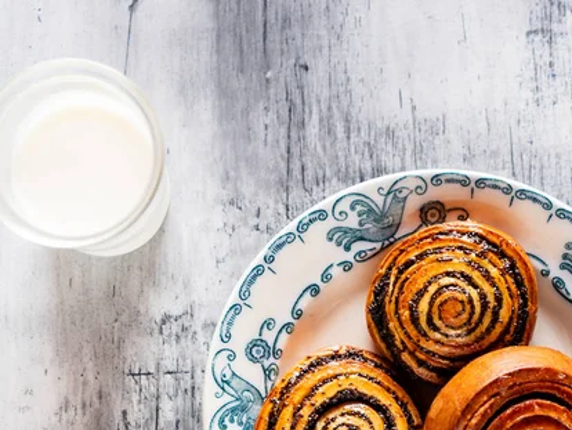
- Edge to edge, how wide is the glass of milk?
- 8.1 cm or so.
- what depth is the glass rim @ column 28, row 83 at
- The depth is 59.0 cm.
